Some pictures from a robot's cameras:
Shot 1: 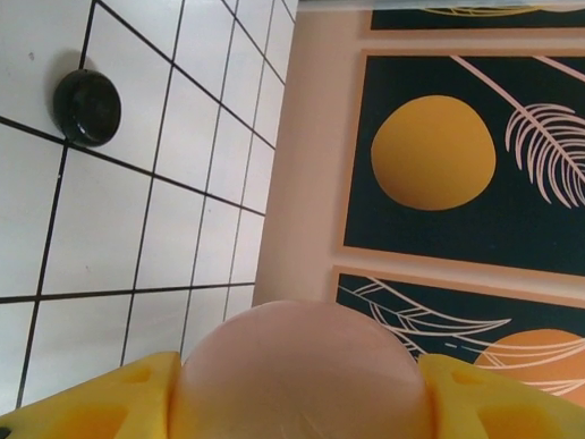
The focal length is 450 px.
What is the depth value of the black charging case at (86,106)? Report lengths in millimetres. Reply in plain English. The camera is 274 millimeters from the black charging case at (86,106).
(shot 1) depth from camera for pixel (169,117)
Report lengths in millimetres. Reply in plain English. Pixel (169,117) sits about 396 millimeters away.
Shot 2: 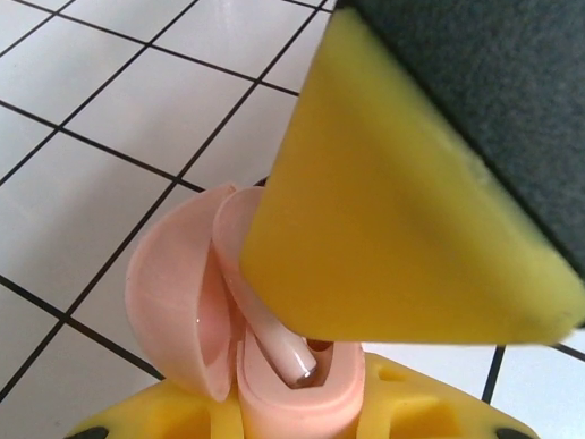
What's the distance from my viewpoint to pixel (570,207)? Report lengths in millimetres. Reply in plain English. Its depth is about 35 millimeters.
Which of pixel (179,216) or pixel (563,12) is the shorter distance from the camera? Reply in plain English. Pixel (563,12) is closer to the camera.
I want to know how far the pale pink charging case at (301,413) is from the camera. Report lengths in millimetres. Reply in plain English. Roughly 63 millimeters from the viewpoint.
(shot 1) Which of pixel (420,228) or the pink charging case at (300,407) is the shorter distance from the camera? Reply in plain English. Closer: the pink charging case at (300,407)
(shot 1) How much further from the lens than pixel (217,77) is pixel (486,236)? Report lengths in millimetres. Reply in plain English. Close to 178 millimeters.
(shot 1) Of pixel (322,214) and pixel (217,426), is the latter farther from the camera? Nope
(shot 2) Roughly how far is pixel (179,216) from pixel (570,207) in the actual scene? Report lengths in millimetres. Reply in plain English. Looks like 59 millimeters.
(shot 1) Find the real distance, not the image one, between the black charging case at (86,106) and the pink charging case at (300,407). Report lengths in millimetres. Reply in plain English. Looks like 259 millimeters.
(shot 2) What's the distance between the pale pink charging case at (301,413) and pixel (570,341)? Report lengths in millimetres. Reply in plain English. Straight line: 206 millimeters.
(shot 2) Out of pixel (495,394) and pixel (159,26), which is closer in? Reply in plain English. pixel (495,394)
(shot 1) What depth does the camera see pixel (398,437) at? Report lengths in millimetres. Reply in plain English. Pixel (398,437) sits about 74 millimeters away.
